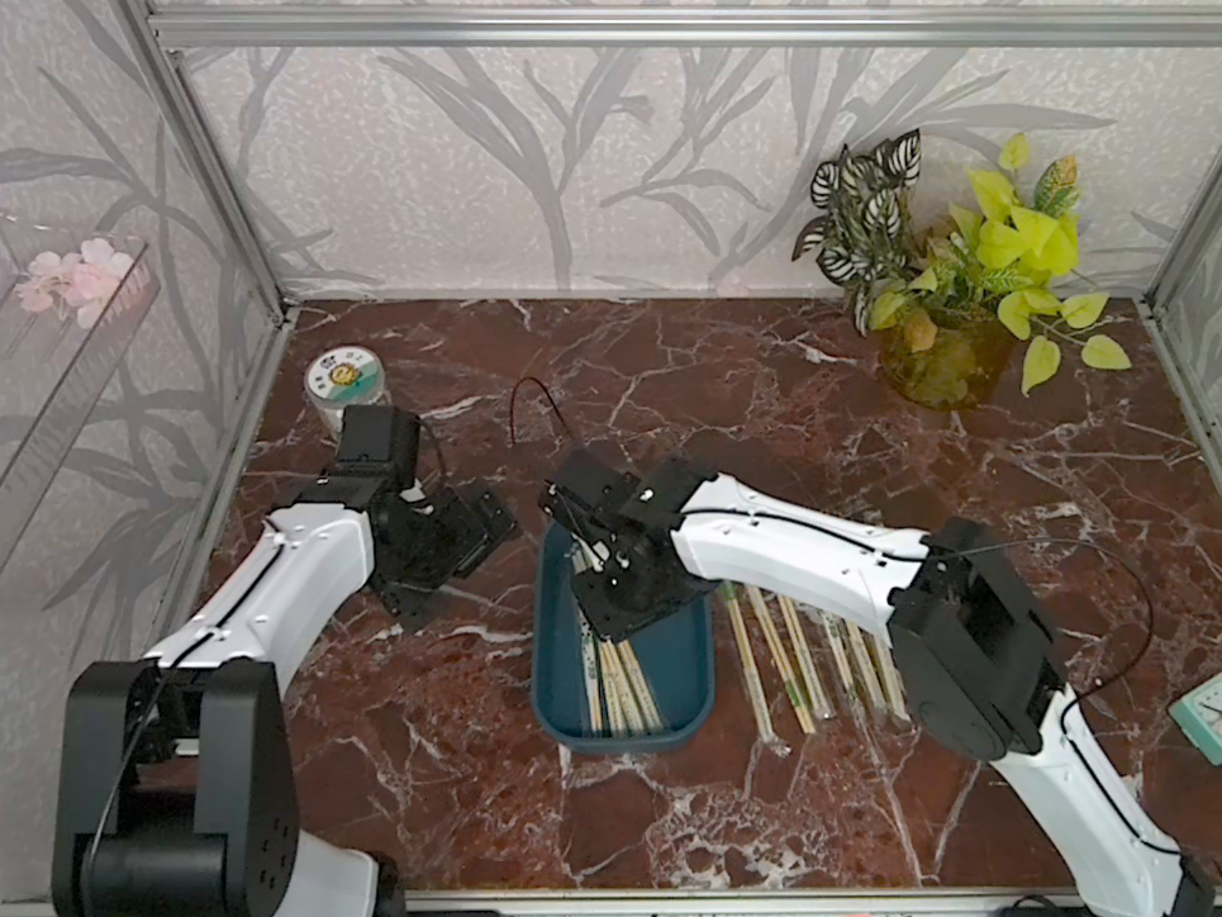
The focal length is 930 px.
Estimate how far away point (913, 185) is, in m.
0.986
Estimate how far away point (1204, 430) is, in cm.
115.0
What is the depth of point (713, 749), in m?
0.863
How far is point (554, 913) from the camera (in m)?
0.787
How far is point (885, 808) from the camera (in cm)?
82.8
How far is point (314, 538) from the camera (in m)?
0.590
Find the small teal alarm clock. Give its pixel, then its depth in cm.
(1217, 713), 86.0 cm
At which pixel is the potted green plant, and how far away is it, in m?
(941, 299), 0.981 m
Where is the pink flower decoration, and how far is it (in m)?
(95, 279), 0.772 m
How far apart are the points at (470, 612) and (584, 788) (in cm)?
21.2
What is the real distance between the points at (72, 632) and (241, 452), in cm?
28.5
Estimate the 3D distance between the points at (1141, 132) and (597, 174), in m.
0.643
